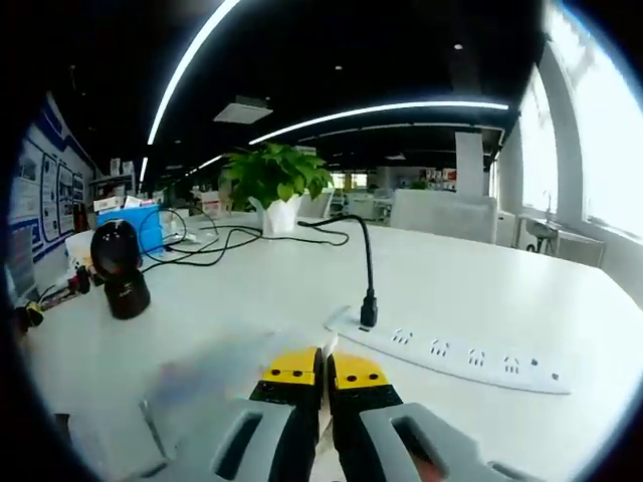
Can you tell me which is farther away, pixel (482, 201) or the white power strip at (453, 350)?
pixel (482, 201)
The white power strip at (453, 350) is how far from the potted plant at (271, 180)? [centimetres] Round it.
60cm
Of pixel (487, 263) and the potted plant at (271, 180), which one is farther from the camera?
the potted plant at (271, 180)
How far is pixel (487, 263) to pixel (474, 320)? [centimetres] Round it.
26cm
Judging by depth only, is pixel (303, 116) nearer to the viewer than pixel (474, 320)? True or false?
false
